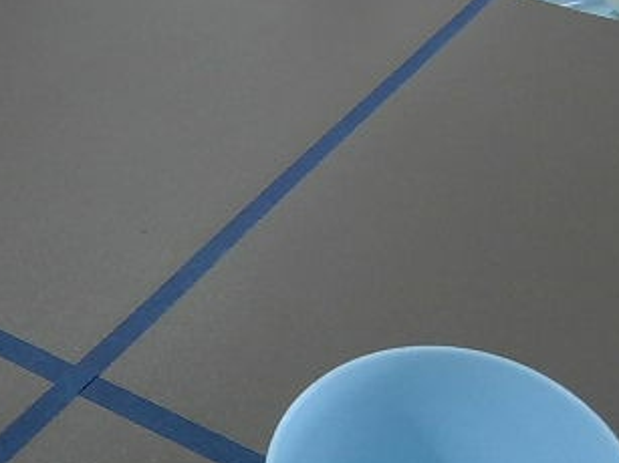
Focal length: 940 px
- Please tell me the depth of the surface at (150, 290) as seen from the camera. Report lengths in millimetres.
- around 364 millimetres
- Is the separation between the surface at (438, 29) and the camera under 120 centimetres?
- yes
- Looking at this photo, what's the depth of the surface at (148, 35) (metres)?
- around 0.539 metres
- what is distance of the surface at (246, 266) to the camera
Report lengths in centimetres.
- around 37.7 centimetres
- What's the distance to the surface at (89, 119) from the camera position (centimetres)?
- around 46.3 centimetres
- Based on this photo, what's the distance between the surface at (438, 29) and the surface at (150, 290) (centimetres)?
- around 27.6 centimetres
